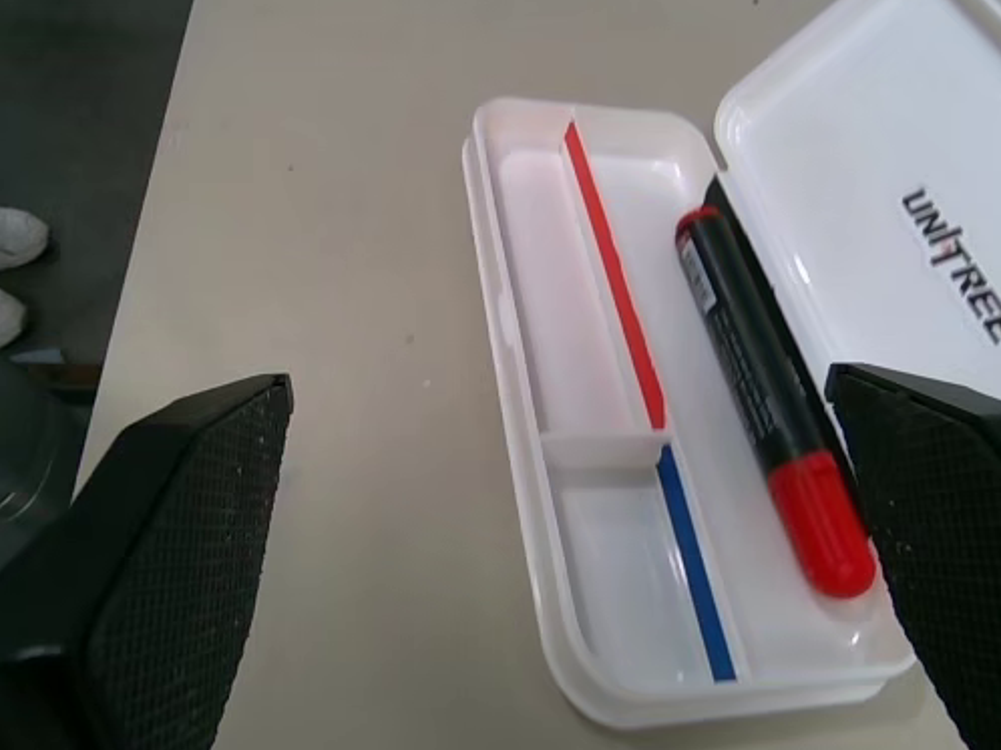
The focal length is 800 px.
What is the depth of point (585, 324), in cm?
25.2
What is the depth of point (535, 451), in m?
0.204
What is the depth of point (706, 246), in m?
0.259
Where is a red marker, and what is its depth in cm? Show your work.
Position in the image: (768, 409)
Edges: (695, 212), (851, 596)
Apparent size = sqrt((851 - 695)**2 + (596 - 212)**2) = 414 px
True size ~ 12.7 cm
Distance = focal length * true size / apparent size = 800 * 12.7 / 414 = 24.5 cm
